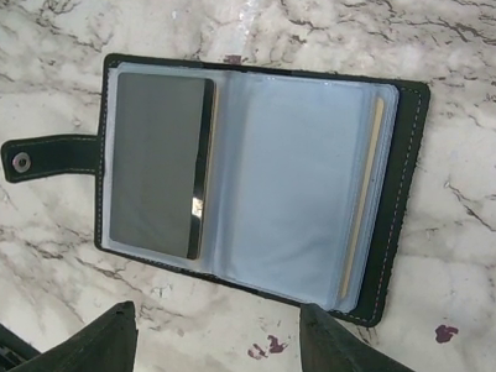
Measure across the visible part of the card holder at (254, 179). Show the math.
Real size ≈ 10.0 cm
Edge pixels: (182, 271), (228, 65)
Size in pixels = √((228 − 182)² + (271 − 65)²) = 211 px
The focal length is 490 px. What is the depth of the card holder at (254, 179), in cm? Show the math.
Depth = focal length × real size ÷ size in pixels = 490 × 10.0 ÷ 211 = 23.2 cm
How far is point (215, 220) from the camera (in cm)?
23.1
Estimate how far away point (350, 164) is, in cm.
19.7
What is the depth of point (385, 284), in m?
0.207
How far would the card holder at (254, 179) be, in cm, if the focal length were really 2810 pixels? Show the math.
Depth = focal length × real size ÷ size in pixels = 2810 × 10.0 ÷ 211 = 133.2 cm
